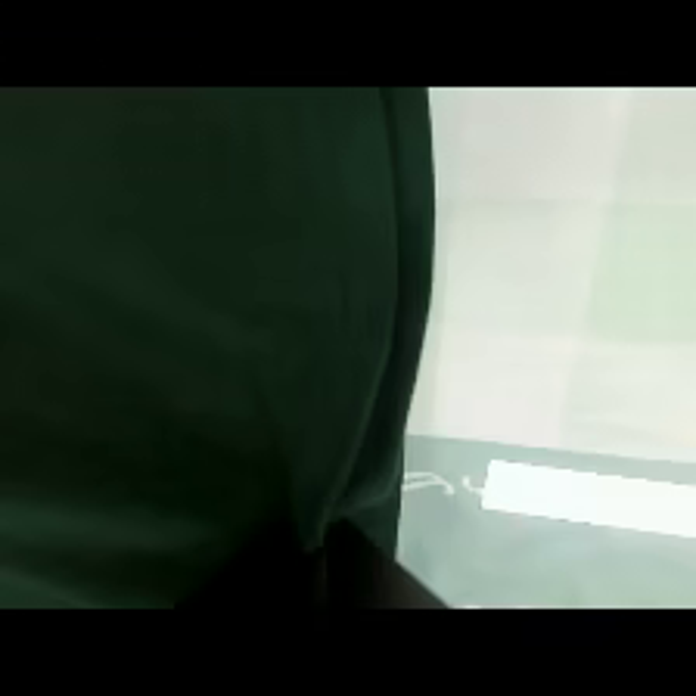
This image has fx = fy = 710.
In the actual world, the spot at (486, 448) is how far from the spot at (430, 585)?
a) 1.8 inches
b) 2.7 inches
b
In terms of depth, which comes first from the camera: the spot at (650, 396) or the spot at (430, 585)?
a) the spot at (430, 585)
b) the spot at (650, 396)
b
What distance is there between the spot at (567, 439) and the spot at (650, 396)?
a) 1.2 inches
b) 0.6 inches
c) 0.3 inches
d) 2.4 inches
a
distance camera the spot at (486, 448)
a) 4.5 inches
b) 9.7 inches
b
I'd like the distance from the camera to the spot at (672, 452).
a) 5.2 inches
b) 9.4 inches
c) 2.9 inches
b
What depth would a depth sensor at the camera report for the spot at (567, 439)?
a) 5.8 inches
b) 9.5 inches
b
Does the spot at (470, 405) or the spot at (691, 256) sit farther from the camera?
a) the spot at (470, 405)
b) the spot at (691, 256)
a
